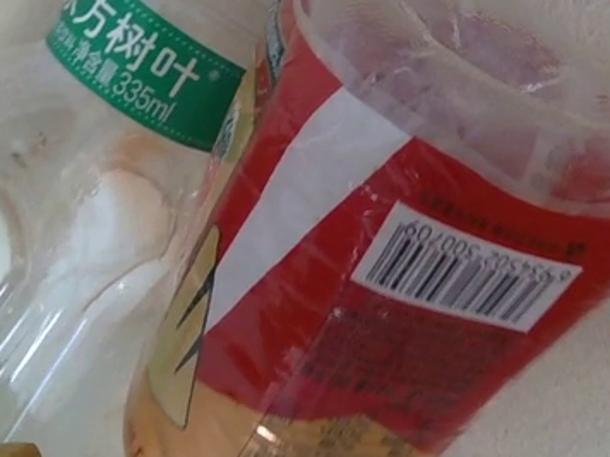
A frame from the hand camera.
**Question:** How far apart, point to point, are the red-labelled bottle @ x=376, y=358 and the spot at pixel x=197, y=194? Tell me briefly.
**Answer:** Roughly 2.1 inches in a straight line.

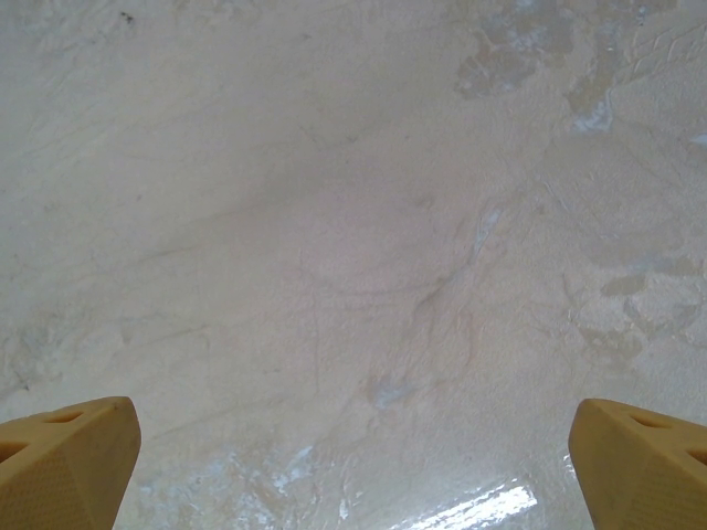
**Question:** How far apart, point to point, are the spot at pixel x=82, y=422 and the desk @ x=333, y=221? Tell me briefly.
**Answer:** Roughly 6.2 inches in a straight line.

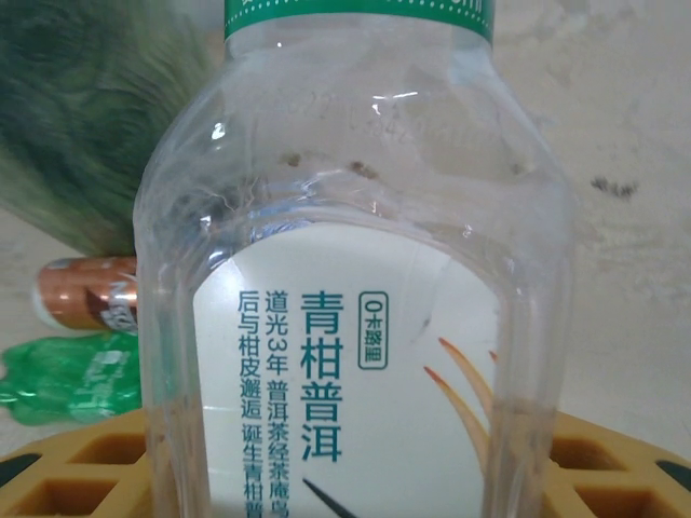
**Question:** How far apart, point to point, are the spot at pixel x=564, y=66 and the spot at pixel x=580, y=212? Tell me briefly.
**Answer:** Roughly 6.6 inches in a straight line.

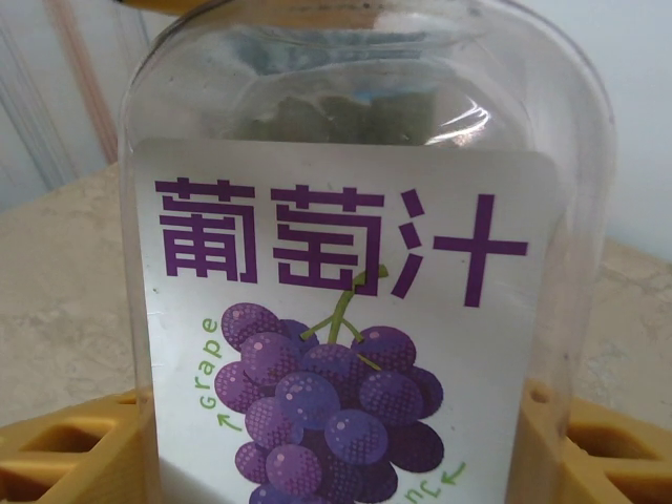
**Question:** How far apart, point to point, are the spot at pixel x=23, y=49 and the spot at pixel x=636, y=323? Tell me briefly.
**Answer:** Roughly 33.8 inches in a straight line.

